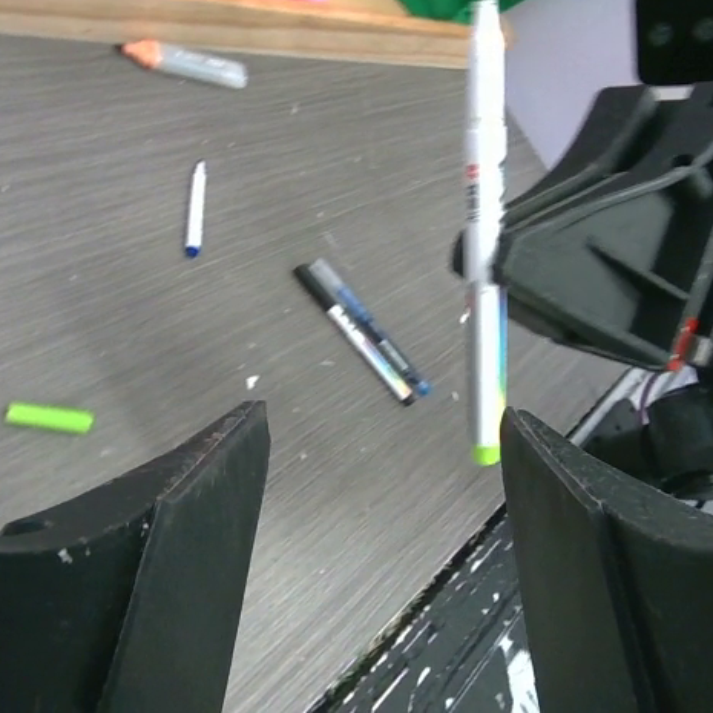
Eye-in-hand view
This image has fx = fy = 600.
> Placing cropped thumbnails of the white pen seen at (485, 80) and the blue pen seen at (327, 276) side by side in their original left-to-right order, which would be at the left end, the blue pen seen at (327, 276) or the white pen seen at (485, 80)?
the blue pen
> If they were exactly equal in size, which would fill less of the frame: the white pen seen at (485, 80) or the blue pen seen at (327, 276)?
the blue pen
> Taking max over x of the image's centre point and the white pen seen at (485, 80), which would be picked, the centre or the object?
the object
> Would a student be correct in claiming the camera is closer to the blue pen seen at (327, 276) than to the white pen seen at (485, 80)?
no
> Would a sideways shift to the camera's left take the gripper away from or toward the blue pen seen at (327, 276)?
toward
